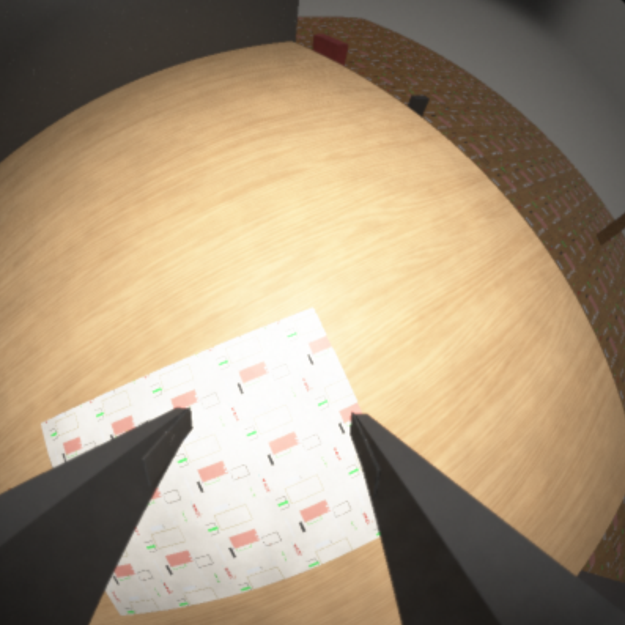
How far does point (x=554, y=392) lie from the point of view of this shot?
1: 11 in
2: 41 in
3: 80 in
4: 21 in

1

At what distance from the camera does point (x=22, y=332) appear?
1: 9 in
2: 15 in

1

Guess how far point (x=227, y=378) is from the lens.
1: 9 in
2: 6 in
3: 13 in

1

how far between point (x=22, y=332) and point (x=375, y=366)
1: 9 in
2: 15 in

2

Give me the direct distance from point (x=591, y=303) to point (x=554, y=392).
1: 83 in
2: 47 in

1

